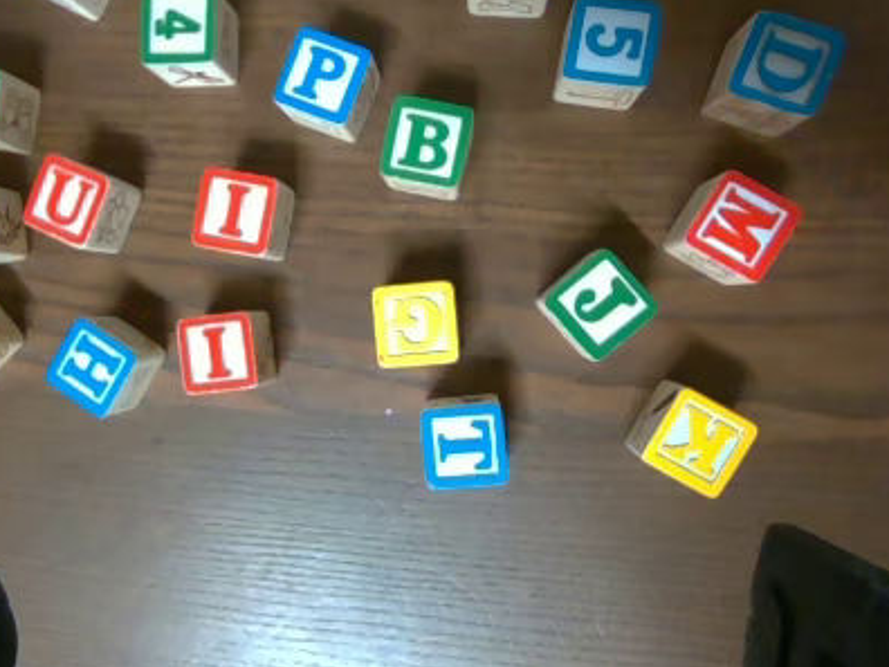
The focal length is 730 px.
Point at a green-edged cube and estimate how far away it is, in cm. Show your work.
Position in the image: (598, 304)
Opposite edges: (564, 334), (632, 276)
Size in the image = sqrt((632 - 564)^2 + (334 - 276)^2) = 89 px
True size: about 3.1 cm
Depth = focal length * true size / size in the image = 730 * 3.1 / 89 = 25.4 cm
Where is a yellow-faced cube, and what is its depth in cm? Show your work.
Position in the image: (414, 308)
Opposite edges: (412, 283), (419, 364)
Size in the image = sqrt((419 - 412)^2 + (364 - 283)^2) = 81 px
True size: about 3.0 cm
Depth = focal length * true size / size in the image = 730 * 3.0 / 81 = 27.0 cm
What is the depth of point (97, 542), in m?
0.33
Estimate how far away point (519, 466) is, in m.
0.30
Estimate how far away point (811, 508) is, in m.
0.28
